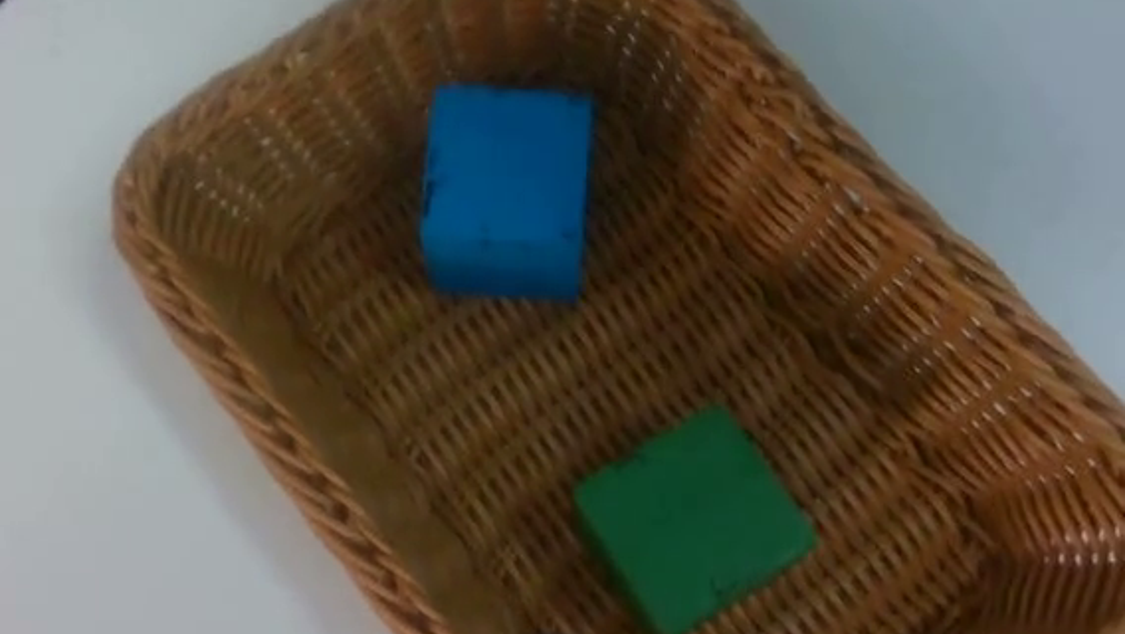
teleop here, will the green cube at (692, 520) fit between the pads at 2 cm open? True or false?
false
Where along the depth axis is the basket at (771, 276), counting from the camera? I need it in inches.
Estimated at 15.8 in.
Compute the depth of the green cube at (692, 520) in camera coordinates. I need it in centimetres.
Close to 33.4 cm.
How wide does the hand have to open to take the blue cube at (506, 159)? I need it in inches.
I'd estimate 1.9 in.
